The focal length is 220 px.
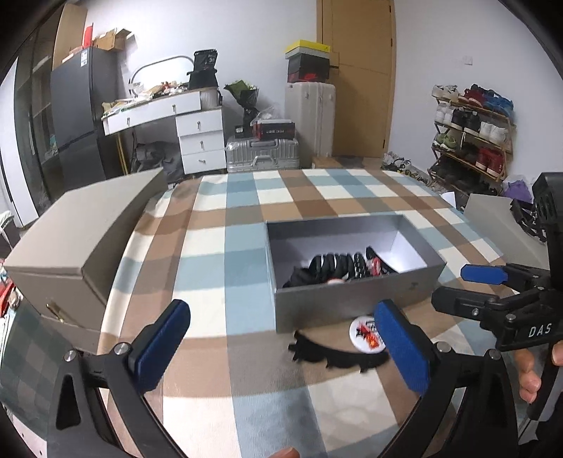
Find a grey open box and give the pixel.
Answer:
[352, 302]

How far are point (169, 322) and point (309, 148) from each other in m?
1.626

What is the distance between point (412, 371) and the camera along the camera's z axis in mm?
60

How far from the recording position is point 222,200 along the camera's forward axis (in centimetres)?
40.8

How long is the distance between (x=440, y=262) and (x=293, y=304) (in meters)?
0.156

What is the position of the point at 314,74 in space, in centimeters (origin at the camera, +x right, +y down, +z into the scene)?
(24.9, -126.0, 127.7)

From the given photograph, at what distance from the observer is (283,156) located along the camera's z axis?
132.9 centimetres

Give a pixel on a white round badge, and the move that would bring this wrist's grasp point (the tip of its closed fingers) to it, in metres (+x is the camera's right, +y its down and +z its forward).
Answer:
[364, 333], offset (0.079, 0.054, 0.053)

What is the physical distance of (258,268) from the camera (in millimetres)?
265

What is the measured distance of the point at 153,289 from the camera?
0.751 ft

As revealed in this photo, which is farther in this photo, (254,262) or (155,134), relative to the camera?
(155,134)

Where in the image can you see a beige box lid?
(81, 240)

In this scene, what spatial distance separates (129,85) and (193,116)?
0.734 metres

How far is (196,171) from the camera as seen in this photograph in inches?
59.79

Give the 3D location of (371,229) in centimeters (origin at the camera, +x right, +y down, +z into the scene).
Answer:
(11.4, -1.5, 25.8)

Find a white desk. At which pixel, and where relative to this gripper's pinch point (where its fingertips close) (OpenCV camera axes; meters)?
[153, 112], offset (-0.897, -0.931, 0.994)

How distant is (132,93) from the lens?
1.176 meters

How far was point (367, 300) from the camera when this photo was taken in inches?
7.24

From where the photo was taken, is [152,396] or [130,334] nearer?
[152,396]

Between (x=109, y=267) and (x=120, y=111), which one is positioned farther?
(x=120, y=111)

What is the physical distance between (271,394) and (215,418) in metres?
0.052

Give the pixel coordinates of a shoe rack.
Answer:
(482, 140)
